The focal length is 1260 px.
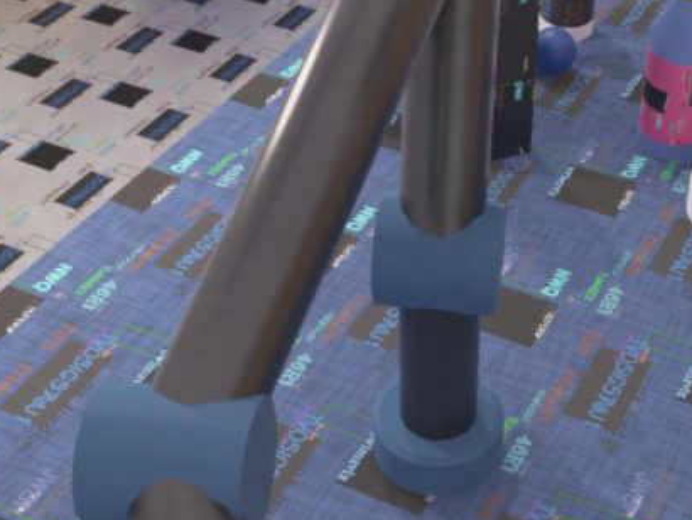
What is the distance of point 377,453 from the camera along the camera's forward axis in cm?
78.2

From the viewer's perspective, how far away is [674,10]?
3.164 feet

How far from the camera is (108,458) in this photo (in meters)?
0.504

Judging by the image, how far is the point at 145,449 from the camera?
502mm

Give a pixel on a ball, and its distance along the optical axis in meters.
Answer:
[556, 51], 1.106 meters

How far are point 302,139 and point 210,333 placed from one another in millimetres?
92

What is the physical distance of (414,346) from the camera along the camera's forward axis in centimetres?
71.6

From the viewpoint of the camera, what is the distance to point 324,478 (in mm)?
786

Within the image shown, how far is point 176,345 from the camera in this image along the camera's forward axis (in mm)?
529

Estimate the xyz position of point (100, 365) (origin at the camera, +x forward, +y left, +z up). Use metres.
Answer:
(0.872, 0.165, -0.071)

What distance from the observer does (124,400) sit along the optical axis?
0.517 metres

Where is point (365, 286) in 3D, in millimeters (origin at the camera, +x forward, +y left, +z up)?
(923, -14, -19)
